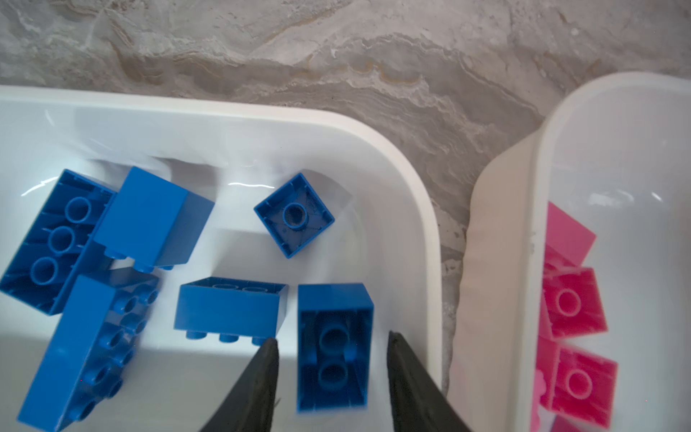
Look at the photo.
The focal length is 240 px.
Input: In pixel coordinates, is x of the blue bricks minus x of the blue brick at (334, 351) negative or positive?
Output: Negative
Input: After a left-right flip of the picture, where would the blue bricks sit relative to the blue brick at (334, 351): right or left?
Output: Right
